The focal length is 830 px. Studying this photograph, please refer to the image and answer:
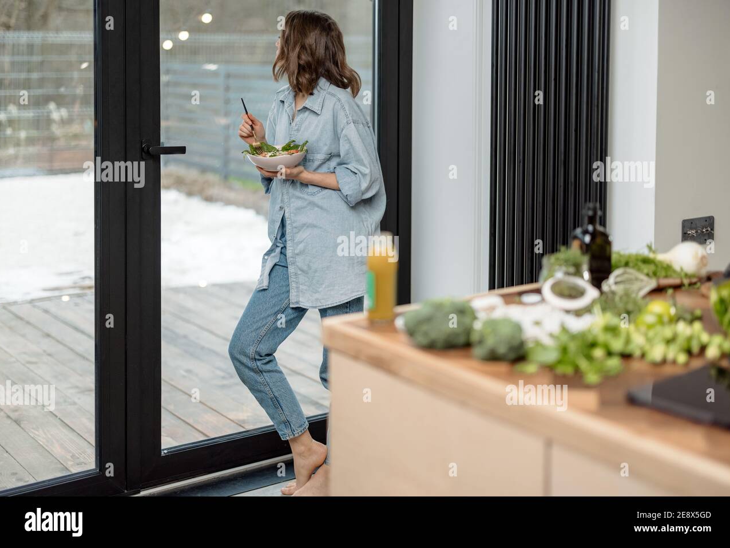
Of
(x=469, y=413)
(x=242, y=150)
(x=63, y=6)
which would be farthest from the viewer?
(x=242, y=150)

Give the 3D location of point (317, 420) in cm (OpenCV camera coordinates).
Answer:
(-19, 57, 327)

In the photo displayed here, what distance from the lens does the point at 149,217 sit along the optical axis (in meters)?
2.79

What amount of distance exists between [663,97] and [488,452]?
81.8 inches

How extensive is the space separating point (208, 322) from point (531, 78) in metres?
1.50

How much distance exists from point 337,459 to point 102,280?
141cm

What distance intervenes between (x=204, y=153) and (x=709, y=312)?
1828 mm

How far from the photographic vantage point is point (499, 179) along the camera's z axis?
3178 mm

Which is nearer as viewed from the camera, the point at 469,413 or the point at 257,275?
the point at 469,413

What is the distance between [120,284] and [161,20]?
88cm

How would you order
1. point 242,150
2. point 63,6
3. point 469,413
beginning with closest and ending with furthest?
point 469,413 → point 63,6 → point 242,150

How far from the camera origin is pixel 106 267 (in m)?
2.73

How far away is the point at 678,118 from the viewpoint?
9.92ft

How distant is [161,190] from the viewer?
283cm

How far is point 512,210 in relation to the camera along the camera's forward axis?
3.18 metres

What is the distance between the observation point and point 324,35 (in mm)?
2731

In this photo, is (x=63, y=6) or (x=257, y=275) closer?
(x=63, y=6)

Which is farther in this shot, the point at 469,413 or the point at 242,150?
the point at 242,150

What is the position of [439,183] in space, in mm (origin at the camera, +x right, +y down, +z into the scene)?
(302, -365, 3362)

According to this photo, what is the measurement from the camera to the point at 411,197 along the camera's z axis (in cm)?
345

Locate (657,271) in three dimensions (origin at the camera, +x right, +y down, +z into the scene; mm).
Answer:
(719, -7, 2044)

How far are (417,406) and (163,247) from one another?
168cm

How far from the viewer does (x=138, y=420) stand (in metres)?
2.85
